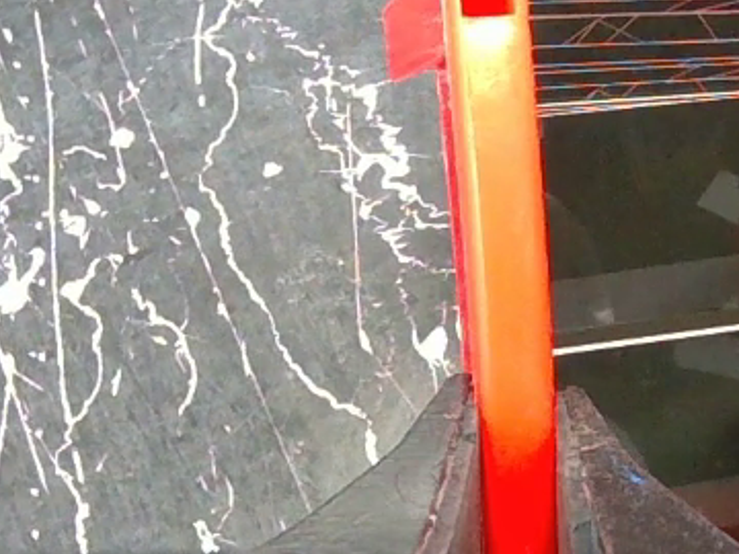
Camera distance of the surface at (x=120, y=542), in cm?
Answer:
about 24.9 cm
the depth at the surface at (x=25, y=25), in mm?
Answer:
about 309 mm
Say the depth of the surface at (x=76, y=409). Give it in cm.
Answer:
about 26.4 cm
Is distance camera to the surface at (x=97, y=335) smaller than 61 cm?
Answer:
yes
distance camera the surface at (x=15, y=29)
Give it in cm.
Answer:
about 31.0 cm
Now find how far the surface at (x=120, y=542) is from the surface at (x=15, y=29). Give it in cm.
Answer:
about 16.8 cm
